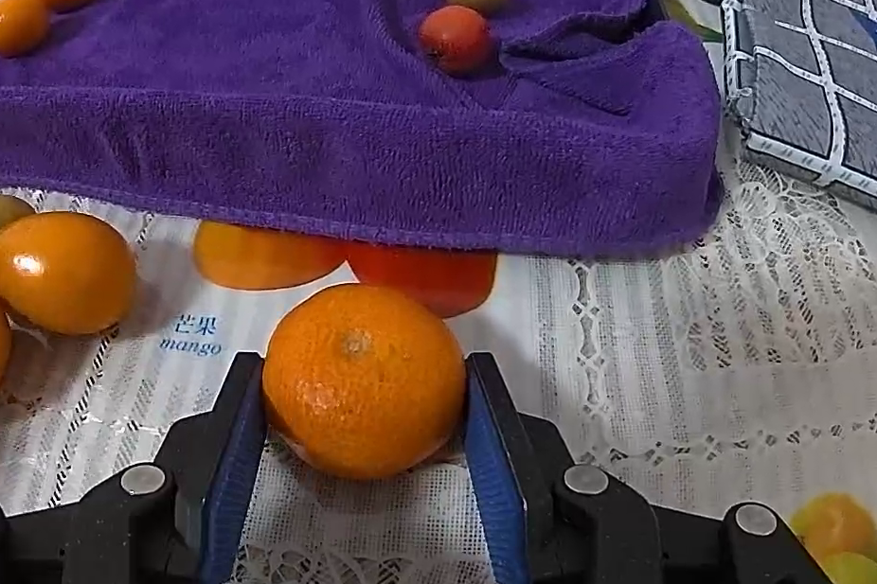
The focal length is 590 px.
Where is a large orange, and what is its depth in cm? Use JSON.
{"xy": [362, 383], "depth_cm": 10.2}
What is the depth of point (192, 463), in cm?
8.2
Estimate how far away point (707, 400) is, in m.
0.116
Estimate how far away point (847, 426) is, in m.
0.103
